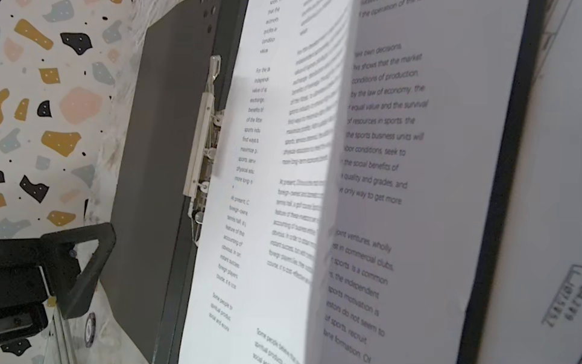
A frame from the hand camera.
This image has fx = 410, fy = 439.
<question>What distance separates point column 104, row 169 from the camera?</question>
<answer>0.593m</answer>
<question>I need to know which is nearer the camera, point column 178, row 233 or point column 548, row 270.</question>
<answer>Point column 548, row 270</answer>
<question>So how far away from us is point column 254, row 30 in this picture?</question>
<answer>0.290m</answer>
